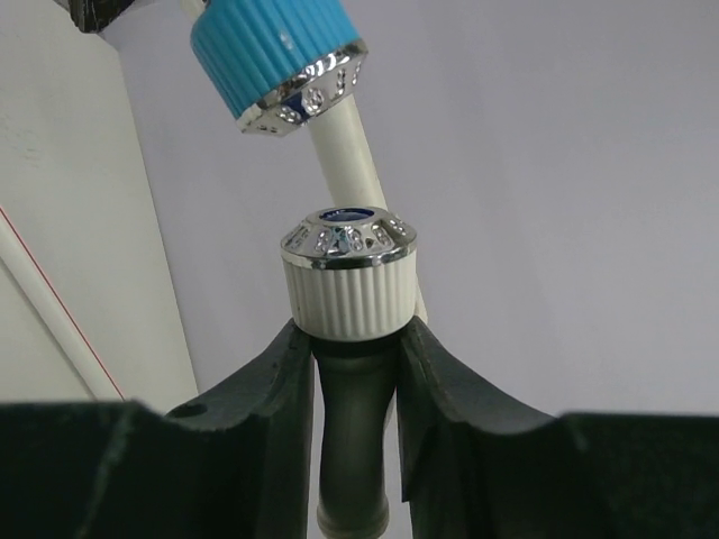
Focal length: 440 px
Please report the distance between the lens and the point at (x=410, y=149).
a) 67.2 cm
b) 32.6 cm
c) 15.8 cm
a) 67.2 cm
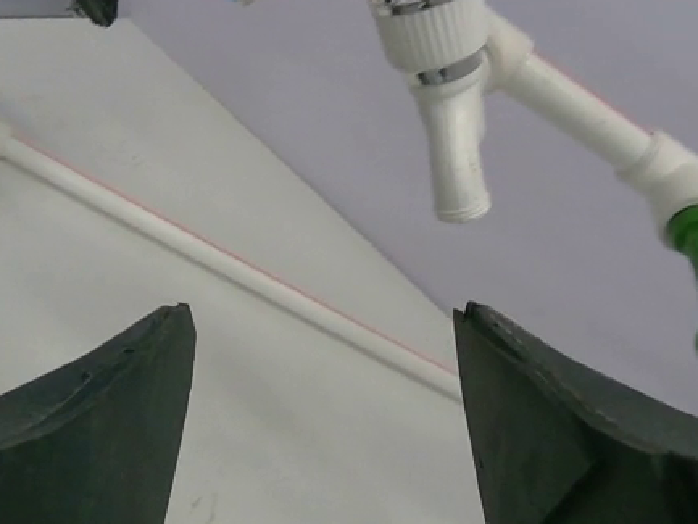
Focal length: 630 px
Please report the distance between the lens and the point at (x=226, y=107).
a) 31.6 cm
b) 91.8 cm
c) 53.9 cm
b) 91.8 cm
